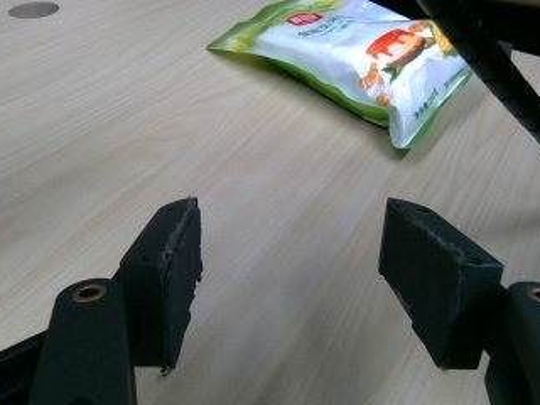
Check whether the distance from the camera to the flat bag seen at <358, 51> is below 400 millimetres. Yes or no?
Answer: yes
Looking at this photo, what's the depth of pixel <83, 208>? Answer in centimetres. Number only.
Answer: 20.2
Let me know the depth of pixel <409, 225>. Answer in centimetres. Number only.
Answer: 9.0
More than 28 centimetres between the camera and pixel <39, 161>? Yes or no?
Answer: no
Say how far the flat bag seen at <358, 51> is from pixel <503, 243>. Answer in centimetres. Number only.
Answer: 16.2
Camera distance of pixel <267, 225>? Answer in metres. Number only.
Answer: 0.202
